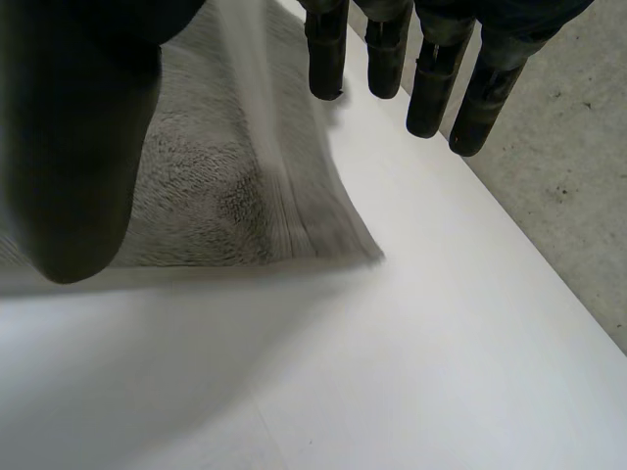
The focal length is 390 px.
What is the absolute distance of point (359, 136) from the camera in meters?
0.500

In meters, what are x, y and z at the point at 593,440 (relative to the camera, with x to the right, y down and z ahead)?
(0.291, 0.214, 0.393)

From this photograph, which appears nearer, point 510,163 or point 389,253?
point 389,253

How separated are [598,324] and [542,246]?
0.417ft

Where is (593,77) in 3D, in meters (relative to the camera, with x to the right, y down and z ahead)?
(0.373, -0.203, 0.504)

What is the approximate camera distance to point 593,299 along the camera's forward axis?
21.16 inches

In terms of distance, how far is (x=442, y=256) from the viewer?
1.460ft

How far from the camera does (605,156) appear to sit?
0.507m

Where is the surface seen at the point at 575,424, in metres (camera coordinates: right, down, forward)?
(0.273, 0.198, 0.393)

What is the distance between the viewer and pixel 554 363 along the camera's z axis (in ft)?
1.416

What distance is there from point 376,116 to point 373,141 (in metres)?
0.062

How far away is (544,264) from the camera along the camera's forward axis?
0.553 meters

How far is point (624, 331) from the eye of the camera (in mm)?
520

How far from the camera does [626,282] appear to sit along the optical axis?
511 mm

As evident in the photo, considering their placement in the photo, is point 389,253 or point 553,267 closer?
point 389,253

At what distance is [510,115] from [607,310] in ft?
1.012

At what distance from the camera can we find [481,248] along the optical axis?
1.625ft

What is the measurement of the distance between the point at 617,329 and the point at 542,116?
314 millimetres

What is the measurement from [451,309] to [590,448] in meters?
0.193

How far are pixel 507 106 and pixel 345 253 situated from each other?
0.398 metres
